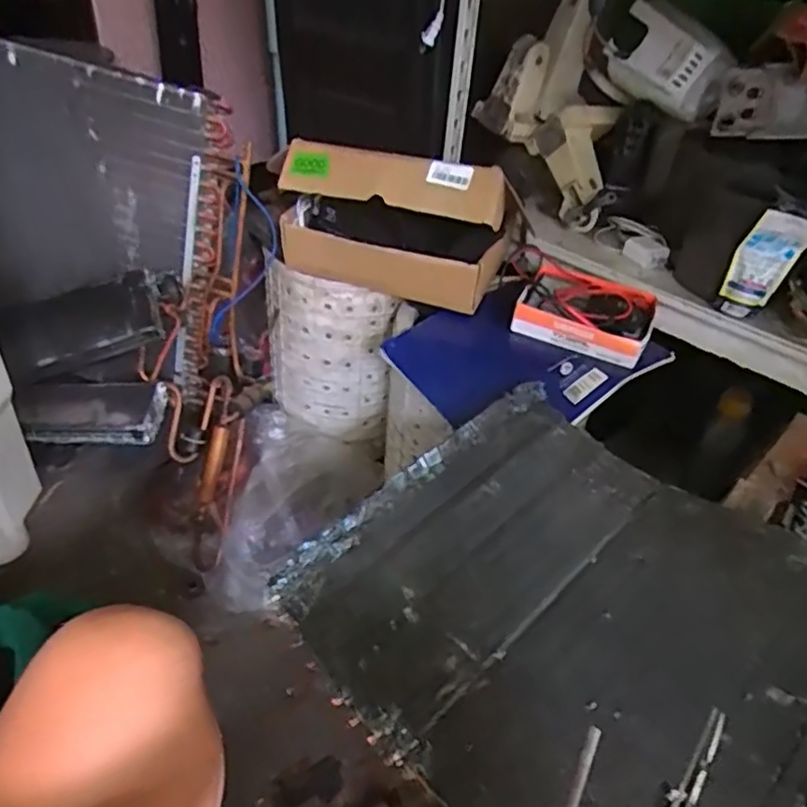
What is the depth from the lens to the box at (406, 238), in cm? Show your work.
Edge pixels: (281, 214), (506, 247)
Physical size across the view: about 28.1 cm
Apparent size = sqrt((506 - 281)^2 + (247 - 214)^2) = 227 px
Focal length: about 650 px
Distance = focal length * physical size / apparent size = 650 * 28.1 / 227 = 80.5 cm
